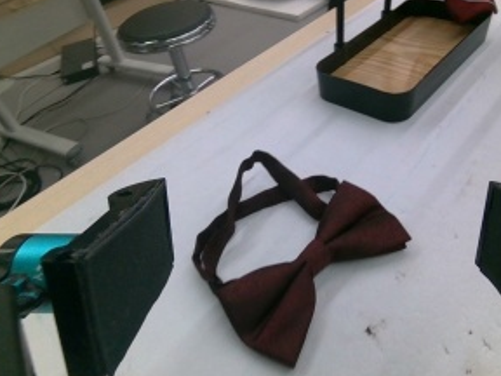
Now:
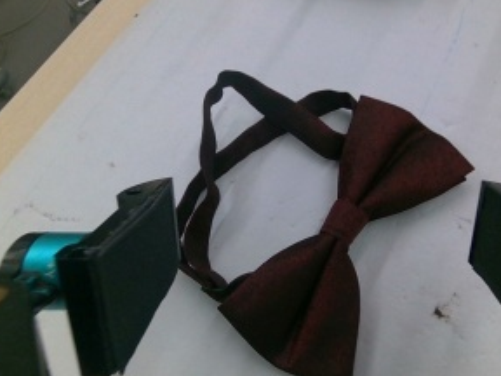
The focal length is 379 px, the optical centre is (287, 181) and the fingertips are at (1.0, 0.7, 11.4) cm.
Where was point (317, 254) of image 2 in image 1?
[290, 270]
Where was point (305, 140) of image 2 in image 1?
[301, 203]
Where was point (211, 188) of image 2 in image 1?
[230, 223]
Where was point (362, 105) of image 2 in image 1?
[343, 186]
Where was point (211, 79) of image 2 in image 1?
[247, 154]
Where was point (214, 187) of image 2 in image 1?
[233, 224]
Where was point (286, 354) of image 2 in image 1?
[254, 335]
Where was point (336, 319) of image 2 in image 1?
[295, 316]
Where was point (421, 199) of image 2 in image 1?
[371, 252]
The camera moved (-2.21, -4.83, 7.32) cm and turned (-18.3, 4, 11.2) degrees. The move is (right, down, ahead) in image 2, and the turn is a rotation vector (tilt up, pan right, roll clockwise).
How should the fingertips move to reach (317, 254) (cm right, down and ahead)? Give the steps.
In image 1: (290, 270)
Lens distortion: small
Without the rotation = (290, 270) rotated by (18.3, -4, -11.2) degrees = (269, 148)
Parallax in y = 148 − 254 = -106 px
Pixels from centre = 148 − 181 = -33 px
Depth = (focal length × move down − pixels from centre × move ahead) ÷ parallax = (379 × (-4.83) − (-33) × 7.32) ÷ (-106) = (-1830.57 − (-241.56)) ÷ (-106) = -1589.01 ÷ (-106) = 15.0 cm
Right of the camera = (x − centre x) × depth ÷ focal length = (317 − 287) × 15.0 ÷ 379 = 1.2 cm
Down from the camera = (y − centre y) × depth ÷ focal length = (254 − 181) × 15.0 ÷ 379 = 2.9 cm
From the fingertips = (right, down, depth) − fingertips = (1.2, 2.9, 15.0) − (1.0, 0.7, 11.4) = (0.2, 2.2, 3.6) cm
Would the fingertips close on that exact spot? no
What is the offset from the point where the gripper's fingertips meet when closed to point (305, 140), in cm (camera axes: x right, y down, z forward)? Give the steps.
In image 1: (301, 203)
Lens distortion: small
Without the rotation = (301, 203) rotated by (18.3, -4, -11.2) degrees = (266, 80)
Parallax in y = 80 − 140 = -60 px
Pixels from centre = 80 − 181 = -101 px
Depth = (focal length × move down − pixels from centre × move ahead) ÷ parallax = (379 × (-4.83) − (-101) × 7.32) ÷ (-60) = (-1830.57 − (-739.32)) ÷ (-60) = -1091.25 ÷ (-60) = 18.2 cm
Right of the camera = (x − centre x) × depth ÷ focal length = (305 − 287) × 18.2 ÷ 379 = 0.9 cm
Down from the camera = (y − centre y) × depth ÷ focal length = (140 − 181) × 18.2 ÷ 379 = -2.0 cm
From the fingertips = (right, down, depth) − fingertips = (0.9, -2.0, 18.2) − (1.0, 0.7, 11.4) = (-0.1, -2.7, 6.8) cm
Would the fingertips close on that exact spot? no
